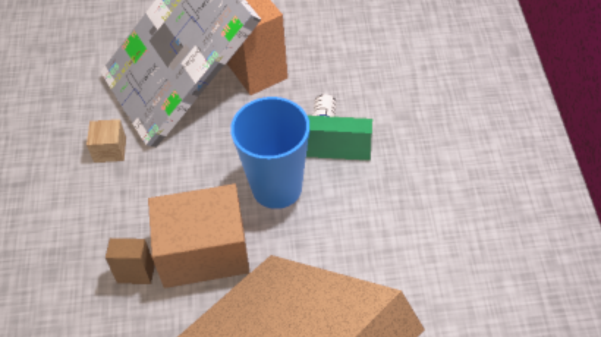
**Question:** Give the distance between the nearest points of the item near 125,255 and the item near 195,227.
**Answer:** About 0.7 cm

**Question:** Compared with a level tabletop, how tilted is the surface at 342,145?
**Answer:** About 90 degrees

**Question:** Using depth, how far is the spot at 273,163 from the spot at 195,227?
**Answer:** About 9.7 cm

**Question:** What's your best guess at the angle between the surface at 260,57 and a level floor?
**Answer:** About 90 degrees

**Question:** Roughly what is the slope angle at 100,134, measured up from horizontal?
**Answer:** About 0 degrees

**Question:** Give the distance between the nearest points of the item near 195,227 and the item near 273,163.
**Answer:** About 1.8 cm

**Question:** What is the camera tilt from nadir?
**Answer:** About 35 degrees

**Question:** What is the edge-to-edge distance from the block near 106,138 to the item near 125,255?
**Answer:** About 13.2 cm

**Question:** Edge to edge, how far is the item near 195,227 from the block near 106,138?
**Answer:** About 10.5 cm

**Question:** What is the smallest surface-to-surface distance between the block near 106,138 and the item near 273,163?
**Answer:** About 14.5 cm

